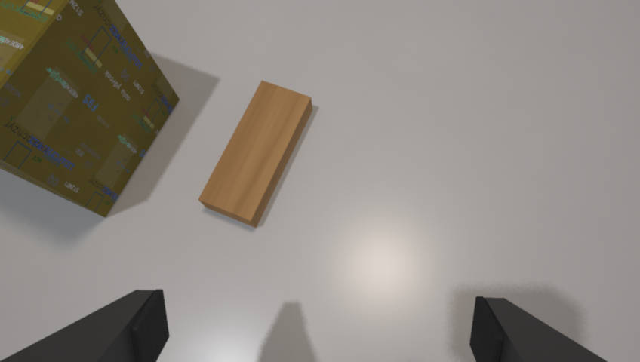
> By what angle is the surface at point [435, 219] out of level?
0°
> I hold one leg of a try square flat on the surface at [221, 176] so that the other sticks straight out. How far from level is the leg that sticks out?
90°
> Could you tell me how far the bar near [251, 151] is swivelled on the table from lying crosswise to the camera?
67°
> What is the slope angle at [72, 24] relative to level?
90°
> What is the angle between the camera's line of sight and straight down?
21°
